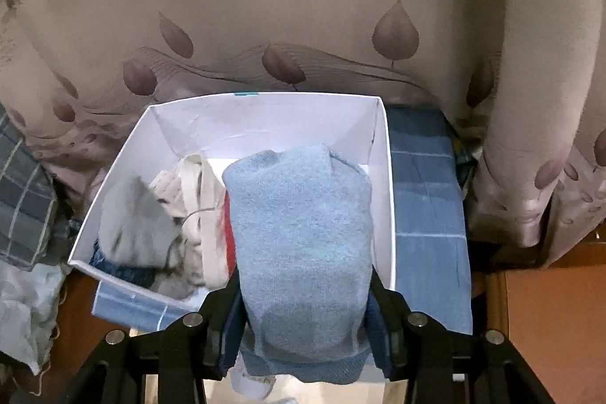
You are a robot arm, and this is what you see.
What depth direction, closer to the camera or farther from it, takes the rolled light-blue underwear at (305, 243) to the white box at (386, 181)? farther
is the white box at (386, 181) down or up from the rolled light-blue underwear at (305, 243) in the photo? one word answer up
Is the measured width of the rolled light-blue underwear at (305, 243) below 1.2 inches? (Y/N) N
